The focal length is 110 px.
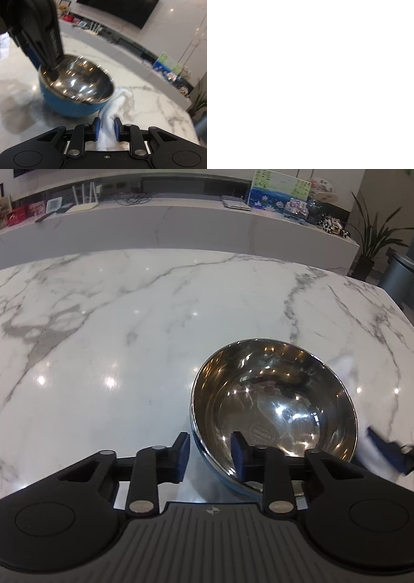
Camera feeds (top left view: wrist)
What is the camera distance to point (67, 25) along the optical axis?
5.048 feet

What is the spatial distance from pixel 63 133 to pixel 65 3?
2.371 metres

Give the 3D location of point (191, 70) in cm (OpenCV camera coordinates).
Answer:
(131.0, -23.1, 131.2)

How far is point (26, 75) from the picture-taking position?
7.58 inches

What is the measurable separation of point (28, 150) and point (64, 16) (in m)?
2.185

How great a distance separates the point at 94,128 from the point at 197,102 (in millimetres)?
1834

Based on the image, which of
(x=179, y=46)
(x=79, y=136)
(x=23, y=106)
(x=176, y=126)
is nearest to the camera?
(x=79, y=136)

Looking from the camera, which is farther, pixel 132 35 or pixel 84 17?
pixel 84 17

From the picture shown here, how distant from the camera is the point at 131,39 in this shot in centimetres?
154.4

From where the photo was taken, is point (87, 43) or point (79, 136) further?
point (87, 43)

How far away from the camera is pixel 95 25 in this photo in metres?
1.597

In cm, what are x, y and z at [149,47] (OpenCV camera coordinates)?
(65.4, -53.3, 147.2)

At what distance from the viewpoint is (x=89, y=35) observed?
147.7 centimetres

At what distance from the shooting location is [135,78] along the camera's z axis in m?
0.460

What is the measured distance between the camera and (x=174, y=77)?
1.361 meters

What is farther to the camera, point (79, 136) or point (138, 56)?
point (138, 56)

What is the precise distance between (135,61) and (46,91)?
4.517 feet

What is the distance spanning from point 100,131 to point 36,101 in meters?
0.119

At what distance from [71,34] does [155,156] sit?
178.2 centimetres

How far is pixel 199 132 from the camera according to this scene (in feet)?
3.584

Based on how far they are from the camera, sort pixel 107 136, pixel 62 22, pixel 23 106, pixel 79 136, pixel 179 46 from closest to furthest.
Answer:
pixel 79 136
pixel 107 136
pixel 23 106
pixel 179 46
pixel 62 22

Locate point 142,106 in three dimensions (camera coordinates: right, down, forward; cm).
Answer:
(10.8, 6.1, 29.9)

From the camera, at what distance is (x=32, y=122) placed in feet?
0.425
